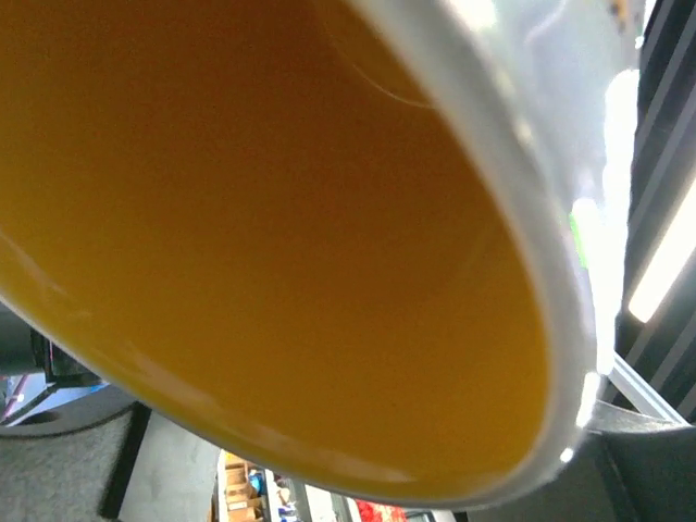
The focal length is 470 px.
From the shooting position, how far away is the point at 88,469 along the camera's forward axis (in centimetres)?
6.0

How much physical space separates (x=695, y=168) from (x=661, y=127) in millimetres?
251

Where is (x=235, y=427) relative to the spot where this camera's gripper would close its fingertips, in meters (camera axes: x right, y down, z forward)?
(-0.016, 0.008, -0.070)

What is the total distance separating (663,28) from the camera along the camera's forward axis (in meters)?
2.12

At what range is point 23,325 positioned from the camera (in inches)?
16.95

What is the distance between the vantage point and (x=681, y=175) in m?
2.12

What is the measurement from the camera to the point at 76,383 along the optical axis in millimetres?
439

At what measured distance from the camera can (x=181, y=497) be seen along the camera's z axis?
0.09m

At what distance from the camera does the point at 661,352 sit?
226.7 centimetres

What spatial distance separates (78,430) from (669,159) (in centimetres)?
263.7

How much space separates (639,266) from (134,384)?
2718 millimetres

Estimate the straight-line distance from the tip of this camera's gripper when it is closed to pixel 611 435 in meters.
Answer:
0.10

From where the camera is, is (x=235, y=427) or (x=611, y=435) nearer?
(x=611, y=435)

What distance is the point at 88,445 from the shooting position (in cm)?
6.0

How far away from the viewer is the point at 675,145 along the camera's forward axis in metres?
2.12

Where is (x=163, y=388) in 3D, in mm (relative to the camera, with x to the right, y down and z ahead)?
(-31, 22, 78)

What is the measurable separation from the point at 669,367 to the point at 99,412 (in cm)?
263.3

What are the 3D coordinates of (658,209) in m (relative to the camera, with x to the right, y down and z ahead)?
(1.487, -0.247, 2.228)

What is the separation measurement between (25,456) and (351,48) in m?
0.11

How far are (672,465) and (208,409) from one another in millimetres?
66

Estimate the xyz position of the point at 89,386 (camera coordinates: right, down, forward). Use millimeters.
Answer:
(-249, 121, 444)
